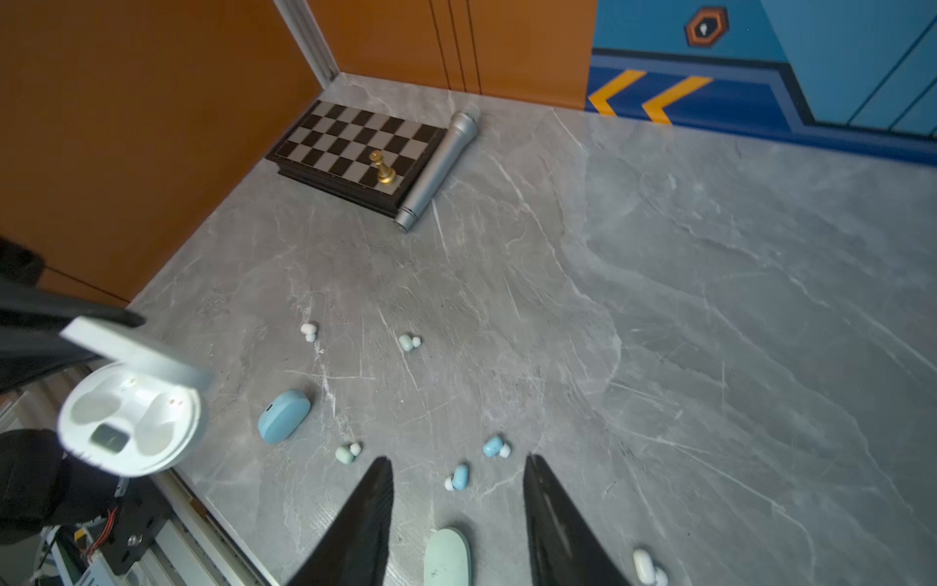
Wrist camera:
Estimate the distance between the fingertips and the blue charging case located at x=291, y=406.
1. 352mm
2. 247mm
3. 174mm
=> 1.
